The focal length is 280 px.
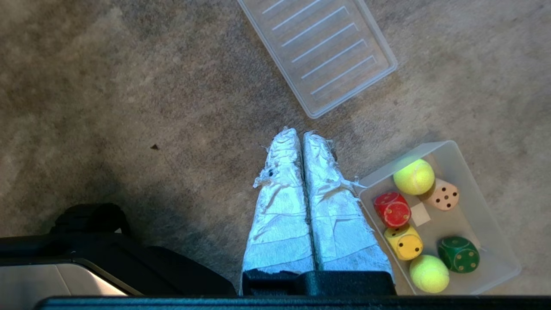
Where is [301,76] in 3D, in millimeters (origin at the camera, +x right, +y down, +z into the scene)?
(46, -148, 503)

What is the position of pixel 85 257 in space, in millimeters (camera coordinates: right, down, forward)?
(-204, 106, 294)

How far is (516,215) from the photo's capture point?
21.07 inches

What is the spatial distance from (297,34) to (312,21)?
35 millimetres

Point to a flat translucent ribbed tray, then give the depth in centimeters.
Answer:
(323, 47), 49.5 centimeters

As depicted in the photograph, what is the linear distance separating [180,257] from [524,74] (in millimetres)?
726

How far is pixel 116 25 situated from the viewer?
0.502 m

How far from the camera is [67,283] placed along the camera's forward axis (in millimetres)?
295

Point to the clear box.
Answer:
(495,254)

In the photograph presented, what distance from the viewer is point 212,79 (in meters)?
0.511

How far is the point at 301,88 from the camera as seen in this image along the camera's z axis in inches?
19.92

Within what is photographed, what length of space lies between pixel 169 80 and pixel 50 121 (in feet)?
0.803

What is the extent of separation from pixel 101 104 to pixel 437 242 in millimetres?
699

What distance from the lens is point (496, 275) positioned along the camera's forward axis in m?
0.501

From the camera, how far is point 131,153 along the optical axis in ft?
1.744

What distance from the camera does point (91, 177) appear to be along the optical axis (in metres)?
0.538
